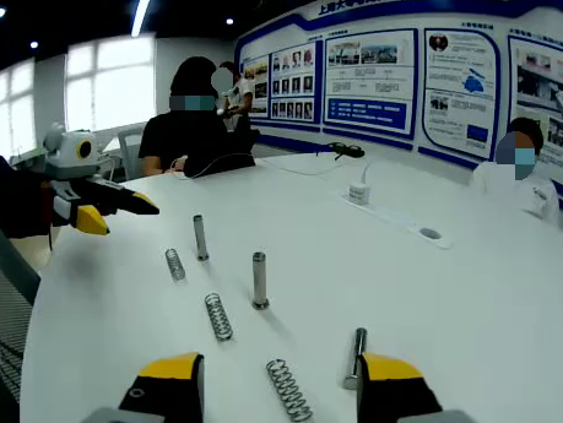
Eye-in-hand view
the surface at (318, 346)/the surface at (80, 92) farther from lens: surface at (80, 92)
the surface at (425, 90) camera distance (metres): 1.78
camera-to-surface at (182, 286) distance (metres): 0.26
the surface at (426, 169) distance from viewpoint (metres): 1.99
